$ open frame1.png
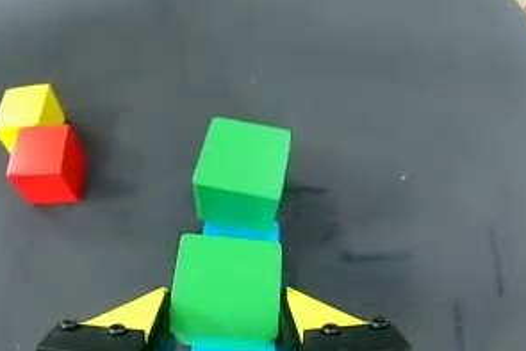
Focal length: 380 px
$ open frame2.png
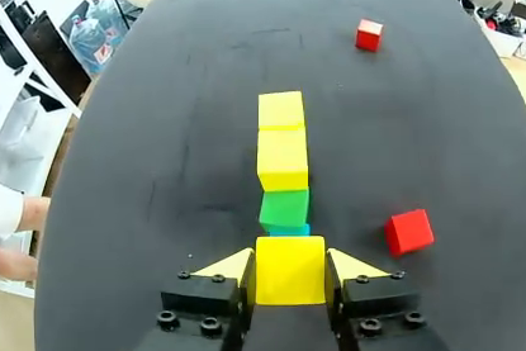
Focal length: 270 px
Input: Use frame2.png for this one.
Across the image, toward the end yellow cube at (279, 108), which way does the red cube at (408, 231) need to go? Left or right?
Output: left
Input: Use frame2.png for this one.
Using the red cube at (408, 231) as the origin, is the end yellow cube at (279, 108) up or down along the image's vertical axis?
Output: up
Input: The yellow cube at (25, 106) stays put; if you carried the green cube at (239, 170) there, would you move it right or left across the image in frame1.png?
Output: left
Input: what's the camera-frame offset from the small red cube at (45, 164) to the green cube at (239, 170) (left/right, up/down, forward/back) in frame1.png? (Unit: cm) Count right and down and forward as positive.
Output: (9.1, 0.1, -3.4)
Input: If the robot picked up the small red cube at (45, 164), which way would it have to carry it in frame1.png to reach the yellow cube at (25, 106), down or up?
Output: up
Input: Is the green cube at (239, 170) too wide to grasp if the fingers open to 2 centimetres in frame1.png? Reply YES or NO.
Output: YES
